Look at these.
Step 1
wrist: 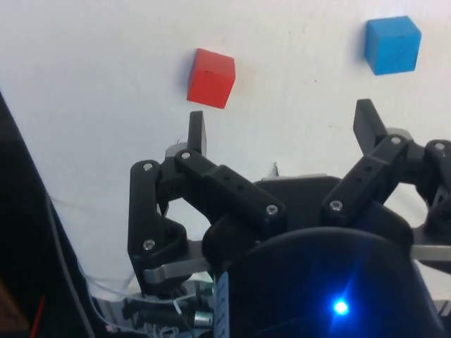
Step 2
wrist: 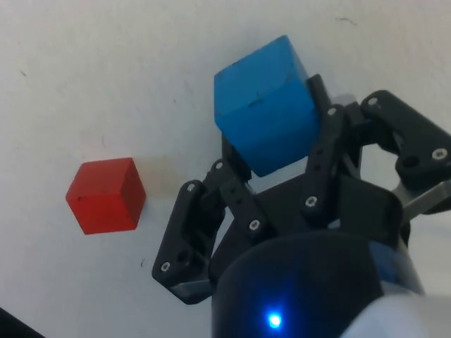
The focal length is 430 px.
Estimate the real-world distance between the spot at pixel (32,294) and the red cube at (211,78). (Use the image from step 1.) ~153.0 cm
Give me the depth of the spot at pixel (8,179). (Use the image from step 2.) ~42.9 cm
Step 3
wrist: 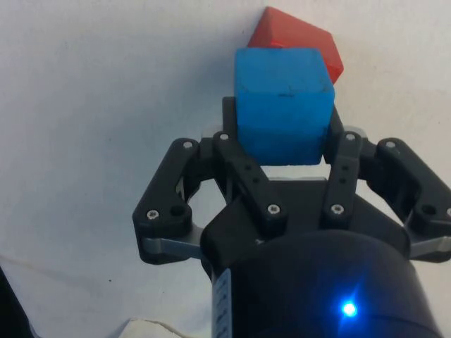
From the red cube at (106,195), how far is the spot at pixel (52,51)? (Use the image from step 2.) ~12.3 cm
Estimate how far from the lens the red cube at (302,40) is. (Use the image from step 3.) ~26.8 cm
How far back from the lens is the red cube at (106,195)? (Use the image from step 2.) ~36.7 cm
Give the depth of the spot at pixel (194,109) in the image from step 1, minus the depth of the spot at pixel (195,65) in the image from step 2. 26.8 cm
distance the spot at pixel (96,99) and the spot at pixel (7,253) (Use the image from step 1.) ~138.4 cm
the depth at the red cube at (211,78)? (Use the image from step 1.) ~52.0 cm
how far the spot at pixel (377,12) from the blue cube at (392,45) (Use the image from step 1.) ~5.4 cm
